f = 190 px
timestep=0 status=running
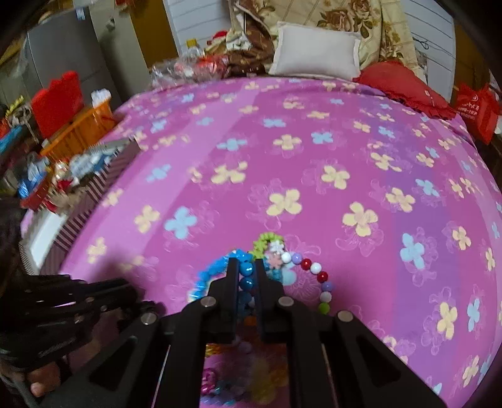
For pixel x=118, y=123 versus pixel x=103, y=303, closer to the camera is pixel x=103, y=303.
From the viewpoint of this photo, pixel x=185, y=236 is 0.193 meters away.
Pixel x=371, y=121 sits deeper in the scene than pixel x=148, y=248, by 0.096 meters.
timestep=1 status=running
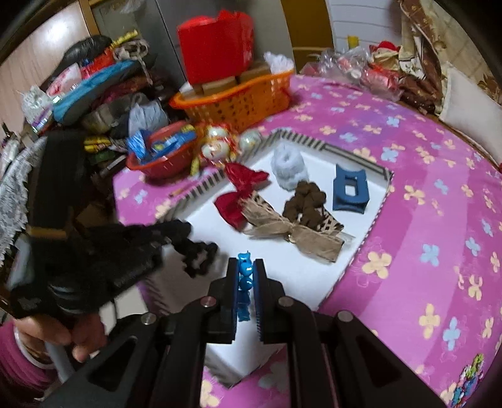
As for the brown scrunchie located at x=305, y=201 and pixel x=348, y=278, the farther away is the brown scrunchie located at x=305, y=201.
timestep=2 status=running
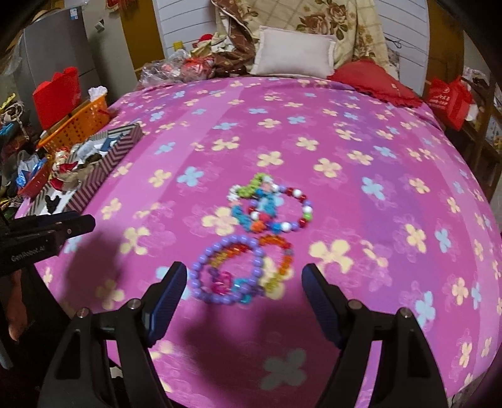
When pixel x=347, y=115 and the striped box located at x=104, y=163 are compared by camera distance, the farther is pixel x=347, y=115.
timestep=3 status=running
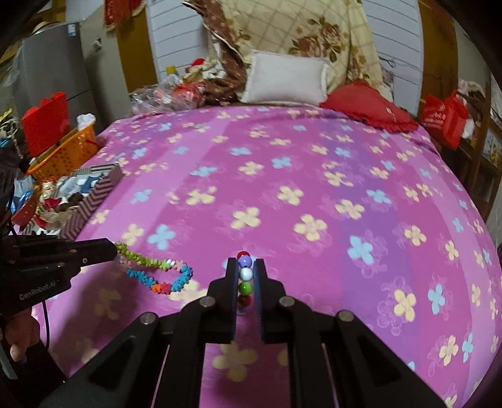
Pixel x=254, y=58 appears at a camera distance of 0.792 meters.
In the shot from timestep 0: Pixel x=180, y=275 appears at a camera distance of 0.167 meters.
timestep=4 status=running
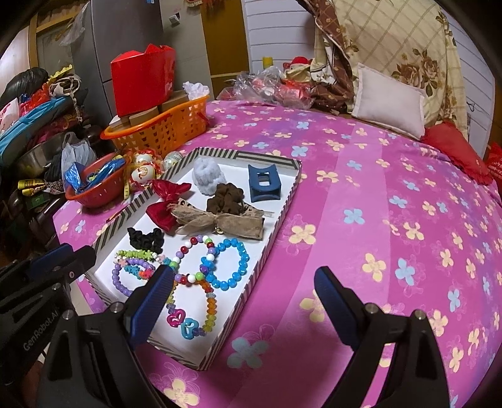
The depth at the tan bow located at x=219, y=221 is 0.240 meters.
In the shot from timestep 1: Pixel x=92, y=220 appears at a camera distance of 1.026 meters.
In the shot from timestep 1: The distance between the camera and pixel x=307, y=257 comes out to 0.209 meters.
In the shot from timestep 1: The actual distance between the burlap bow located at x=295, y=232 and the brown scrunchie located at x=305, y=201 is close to 0.052 meters.
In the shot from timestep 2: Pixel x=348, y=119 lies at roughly 0.339 meters from the camera.
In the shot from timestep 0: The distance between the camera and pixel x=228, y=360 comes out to 0.115 meters.
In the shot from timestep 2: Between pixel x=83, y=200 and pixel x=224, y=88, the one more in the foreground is pixel x=83, y=200.
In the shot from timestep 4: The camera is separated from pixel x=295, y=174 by 0.330 meters.
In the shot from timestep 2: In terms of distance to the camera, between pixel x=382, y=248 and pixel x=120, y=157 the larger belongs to pixel x=120, y=157.
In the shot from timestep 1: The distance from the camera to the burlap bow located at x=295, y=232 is 0.203 meters.
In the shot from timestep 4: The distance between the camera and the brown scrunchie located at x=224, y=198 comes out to 0.283 meters.
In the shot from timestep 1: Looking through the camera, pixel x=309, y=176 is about 0.288 meters away.
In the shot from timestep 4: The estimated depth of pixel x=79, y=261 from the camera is 0.106 meters.
